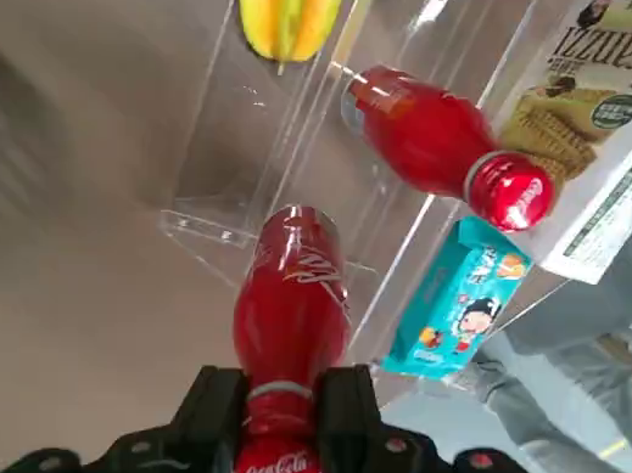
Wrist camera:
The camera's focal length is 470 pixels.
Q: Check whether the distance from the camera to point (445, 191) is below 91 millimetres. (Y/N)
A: N
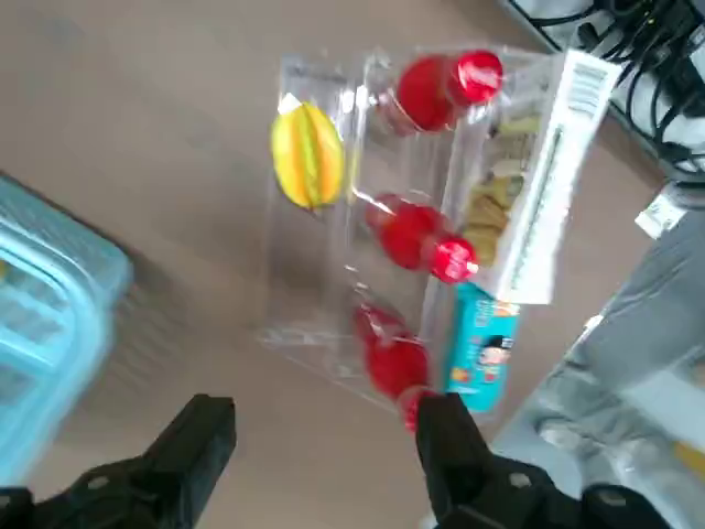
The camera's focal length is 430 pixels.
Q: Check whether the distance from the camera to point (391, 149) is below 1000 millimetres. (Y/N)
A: Y
